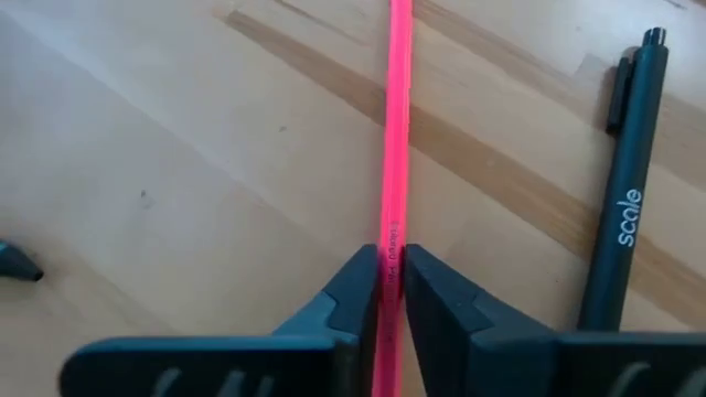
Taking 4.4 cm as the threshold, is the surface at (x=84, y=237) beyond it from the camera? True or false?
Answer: True
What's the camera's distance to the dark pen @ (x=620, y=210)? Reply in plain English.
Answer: The dark pen @ (x=620, y=210) appears at a camera distance of 11 cm.
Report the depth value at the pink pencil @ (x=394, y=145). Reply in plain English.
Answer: As far as I can tell, the pink pencil @ (x=394, y=145) is 11 cm from the camera.
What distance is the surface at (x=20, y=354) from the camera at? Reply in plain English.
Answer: Seen from the camera, the surface at (x=20, y=354) lies at a depth of 10 cm.
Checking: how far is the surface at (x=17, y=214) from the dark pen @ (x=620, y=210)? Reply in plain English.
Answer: A string stretched from the surface at (x=17, y=214) to the dark pen @ (x=620, y=210) would measure 18 cm.
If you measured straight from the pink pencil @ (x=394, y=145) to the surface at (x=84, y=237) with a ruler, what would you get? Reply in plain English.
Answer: The straight-line distance between the pink pencil @ (x=394, y=145) and the surface at (x=84, y=237) is 10 cm.
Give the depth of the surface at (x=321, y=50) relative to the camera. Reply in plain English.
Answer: The surface at (x=321, y=50) appears at a camera distance of 12 cm.
